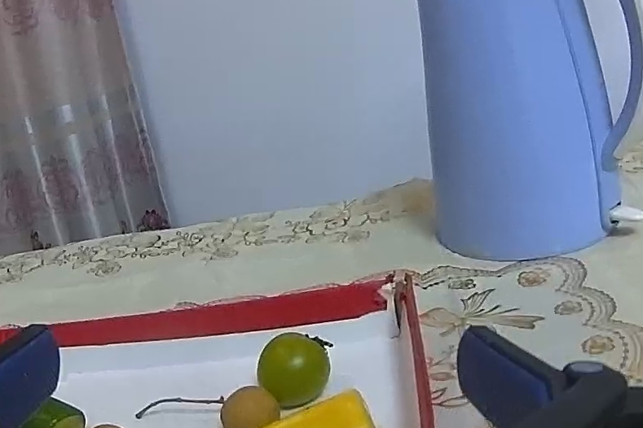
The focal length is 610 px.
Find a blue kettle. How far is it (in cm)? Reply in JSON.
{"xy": [527, 138], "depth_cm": 38.8}
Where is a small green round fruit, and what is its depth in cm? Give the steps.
Location: (292, 362)
Opposite edges: (257, 370), (329, 370)
Apparent size = 329 - 257 = 72 px
Real size ~ 3.4 cm
Distance = focal length * real size / apparent size = 610 * 3.4 / 72 = 28.8 cm
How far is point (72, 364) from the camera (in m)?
0.36
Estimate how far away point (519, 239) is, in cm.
40.0
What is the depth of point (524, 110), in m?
0.39
